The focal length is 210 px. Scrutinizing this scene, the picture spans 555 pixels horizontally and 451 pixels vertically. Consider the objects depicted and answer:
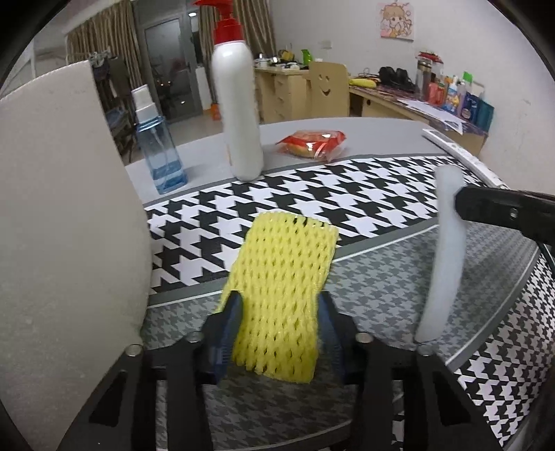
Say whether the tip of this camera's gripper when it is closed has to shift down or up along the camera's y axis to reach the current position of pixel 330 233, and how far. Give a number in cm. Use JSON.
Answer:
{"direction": "up", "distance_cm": 4.0}

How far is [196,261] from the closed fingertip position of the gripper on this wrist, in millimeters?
71

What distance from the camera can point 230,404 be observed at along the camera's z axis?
0.297 feet

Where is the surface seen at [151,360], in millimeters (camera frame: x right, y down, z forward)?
(-49, 45, 61)

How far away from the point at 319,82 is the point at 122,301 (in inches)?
46.01

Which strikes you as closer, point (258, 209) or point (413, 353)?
point (413, 353)

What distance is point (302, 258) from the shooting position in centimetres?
13.9

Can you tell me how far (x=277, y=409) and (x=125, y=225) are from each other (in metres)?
0.14

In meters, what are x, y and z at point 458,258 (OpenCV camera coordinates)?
(0.105, 0.010, 0.092)

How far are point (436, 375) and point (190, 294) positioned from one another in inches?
5.82

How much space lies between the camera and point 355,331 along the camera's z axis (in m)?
0.08

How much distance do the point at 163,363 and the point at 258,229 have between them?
0.11 meters

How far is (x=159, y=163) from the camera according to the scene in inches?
7.69

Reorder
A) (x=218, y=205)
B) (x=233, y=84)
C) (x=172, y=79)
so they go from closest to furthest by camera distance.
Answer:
(x=233, y=84) → (x=218, y=205) → (x=172, y=79)

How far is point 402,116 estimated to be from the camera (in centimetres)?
53.5

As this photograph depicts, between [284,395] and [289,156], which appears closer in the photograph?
[284,395]

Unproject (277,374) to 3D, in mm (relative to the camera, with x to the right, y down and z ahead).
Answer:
(-1, 72, 100)

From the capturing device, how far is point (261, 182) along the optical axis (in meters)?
0.22

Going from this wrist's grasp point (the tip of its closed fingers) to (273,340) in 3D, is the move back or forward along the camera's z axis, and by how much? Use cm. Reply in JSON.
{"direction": "back", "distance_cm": 2.3}

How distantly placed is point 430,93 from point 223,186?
3.608 ft

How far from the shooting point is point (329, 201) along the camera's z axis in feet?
0.63

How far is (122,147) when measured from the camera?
2.26m

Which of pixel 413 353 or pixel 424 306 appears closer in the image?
pixel 413 353

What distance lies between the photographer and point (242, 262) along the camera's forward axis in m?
0.14

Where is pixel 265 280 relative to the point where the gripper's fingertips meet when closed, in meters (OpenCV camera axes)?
(-0.008, -0.011, 0.001)

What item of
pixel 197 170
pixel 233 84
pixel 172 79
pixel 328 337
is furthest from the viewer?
pixel 172 79
